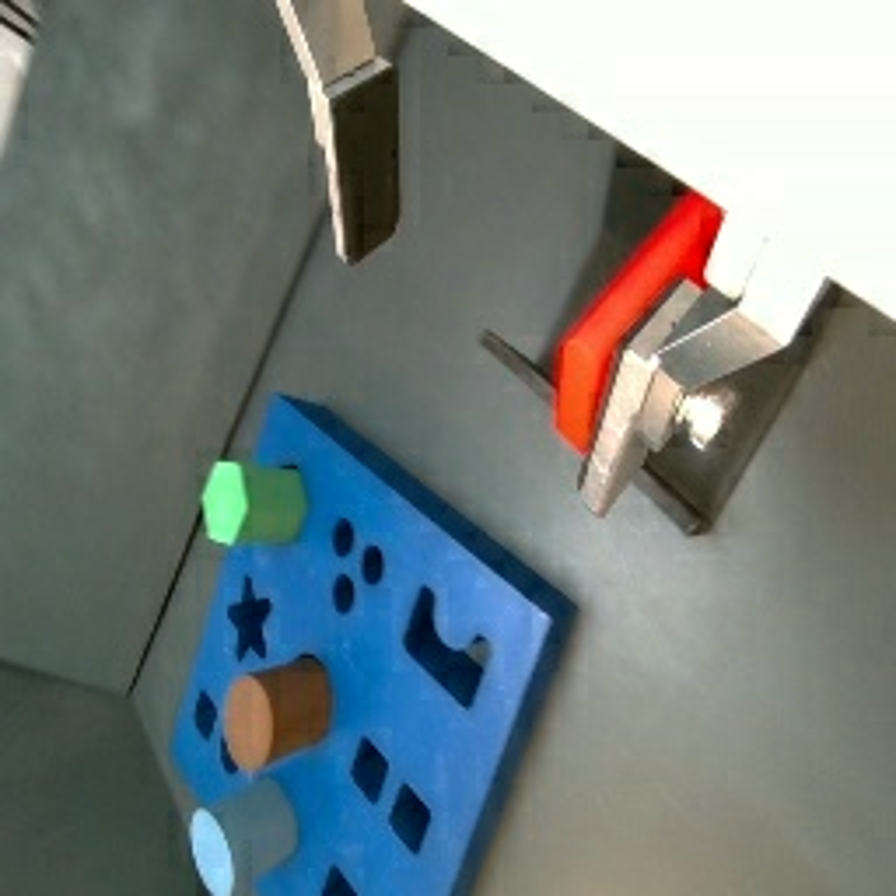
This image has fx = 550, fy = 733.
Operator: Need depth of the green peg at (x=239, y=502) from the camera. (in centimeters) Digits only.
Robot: 32.4
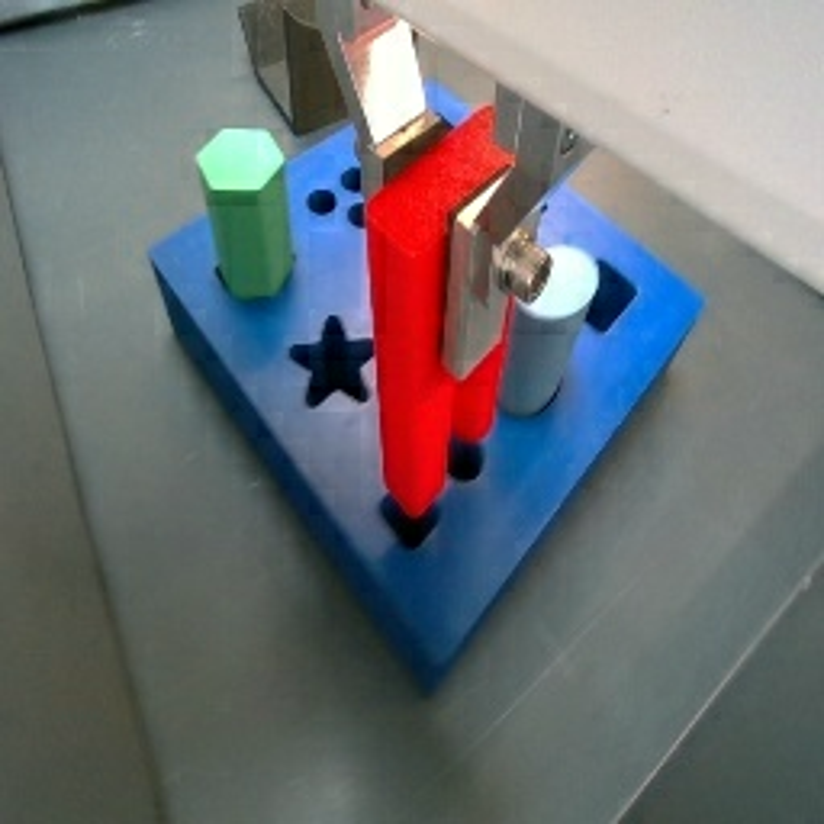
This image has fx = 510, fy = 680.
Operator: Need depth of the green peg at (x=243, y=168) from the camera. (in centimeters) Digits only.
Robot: 23.5
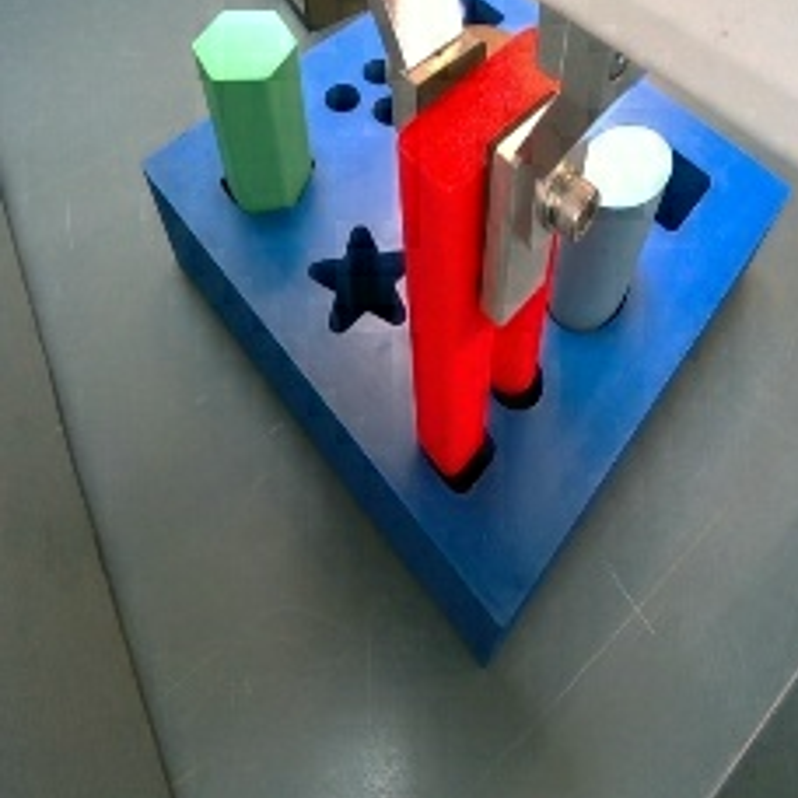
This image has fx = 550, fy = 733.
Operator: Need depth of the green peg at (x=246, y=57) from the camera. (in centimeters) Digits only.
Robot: 21.5
